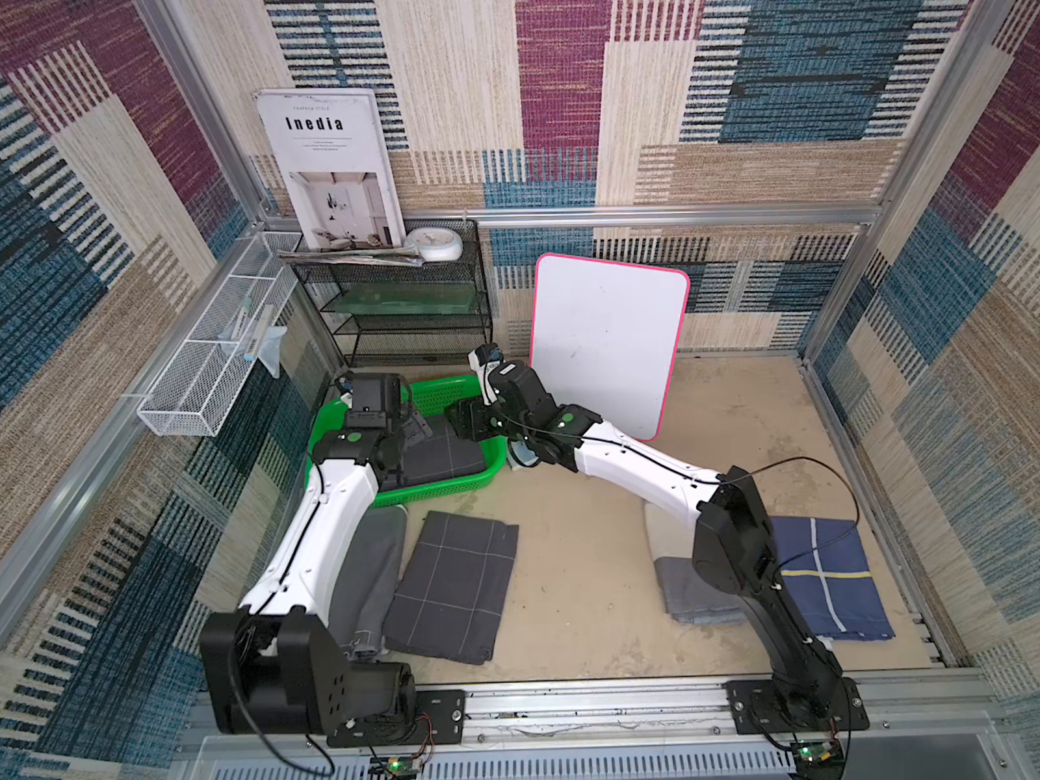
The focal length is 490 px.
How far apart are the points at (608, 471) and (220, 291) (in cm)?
68.5
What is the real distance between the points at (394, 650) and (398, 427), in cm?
37.4
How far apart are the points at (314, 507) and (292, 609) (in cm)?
10.7
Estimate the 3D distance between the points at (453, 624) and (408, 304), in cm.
58.8
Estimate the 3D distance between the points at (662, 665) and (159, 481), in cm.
80.8
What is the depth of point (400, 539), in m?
0.908
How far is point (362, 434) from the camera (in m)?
0.579
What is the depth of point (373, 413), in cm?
62.3
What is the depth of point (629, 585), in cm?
87.5
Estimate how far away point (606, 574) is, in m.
0.896
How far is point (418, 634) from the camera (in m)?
0.815
